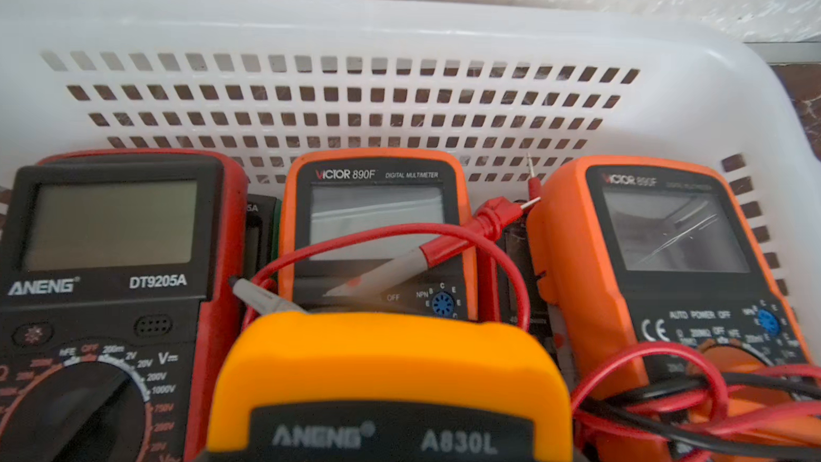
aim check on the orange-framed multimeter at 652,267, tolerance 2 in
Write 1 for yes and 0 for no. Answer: 0
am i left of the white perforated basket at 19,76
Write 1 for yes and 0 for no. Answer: 0
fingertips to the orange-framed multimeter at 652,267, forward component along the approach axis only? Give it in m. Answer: Around 0.046 m
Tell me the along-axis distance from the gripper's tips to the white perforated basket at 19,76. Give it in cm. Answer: Around 8.3 cm
